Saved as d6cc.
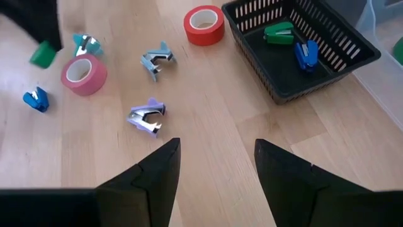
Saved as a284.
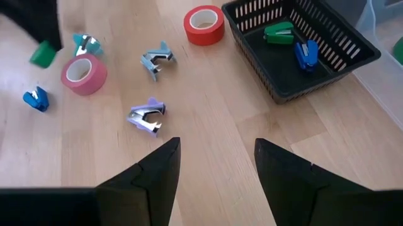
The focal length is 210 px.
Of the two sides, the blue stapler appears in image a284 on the left.
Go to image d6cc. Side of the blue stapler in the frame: left.
